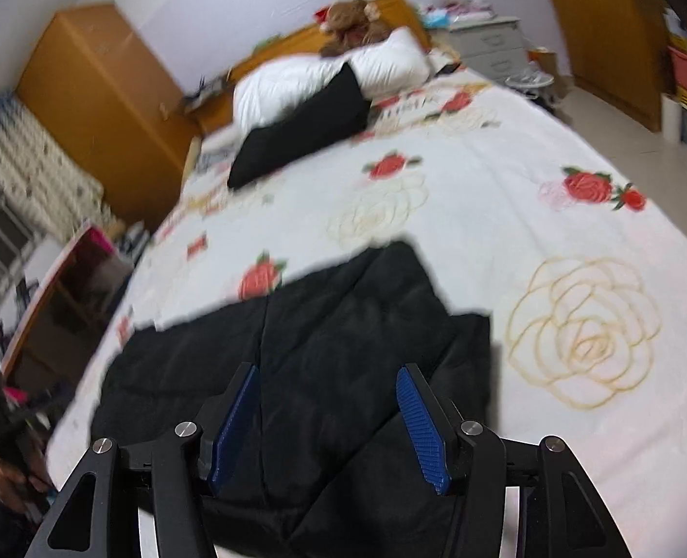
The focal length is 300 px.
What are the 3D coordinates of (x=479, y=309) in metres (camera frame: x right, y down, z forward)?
(0.146, 0.031, 0.297)

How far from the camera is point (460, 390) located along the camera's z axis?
0.597ft

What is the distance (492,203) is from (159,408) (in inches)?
19.20

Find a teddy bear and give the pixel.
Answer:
[352,17]

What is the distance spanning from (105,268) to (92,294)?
0.854 ft

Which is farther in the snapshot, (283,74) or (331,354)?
(283,74)

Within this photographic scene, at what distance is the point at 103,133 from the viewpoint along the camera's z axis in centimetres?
114.0

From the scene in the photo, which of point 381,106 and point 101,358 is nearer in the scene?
point 101,358

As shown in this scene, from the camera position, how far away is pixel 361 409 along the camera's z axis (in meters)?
0.165

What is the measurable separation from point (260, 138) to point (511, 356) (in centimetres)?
94.1

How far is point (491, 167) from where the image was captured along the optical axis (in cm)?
45.7

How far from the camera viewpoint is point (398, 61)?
34.63 inches

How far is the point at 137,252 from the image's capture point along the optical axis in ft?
4.555

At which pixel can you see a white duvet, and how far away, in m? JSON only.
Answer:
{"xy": [318, 75], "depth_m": 0.940}

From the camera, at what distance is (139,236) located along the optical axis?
4.740 feet

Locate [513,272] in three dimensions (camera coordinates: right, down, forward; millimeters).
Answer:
(198, -10, 307)

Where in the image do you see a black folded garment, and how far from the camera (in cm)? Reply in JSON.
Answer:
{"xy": [298, 124], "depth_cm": 81.9}

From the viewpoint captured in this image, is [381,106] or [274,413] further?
[381,106]

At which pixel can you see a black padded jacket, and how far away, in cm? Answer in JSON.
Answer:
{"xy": [308, 347], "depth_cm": 21.2}

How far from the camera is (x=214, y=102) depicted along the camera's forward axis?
1484mm

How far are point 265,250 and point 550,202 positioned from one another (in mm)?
525
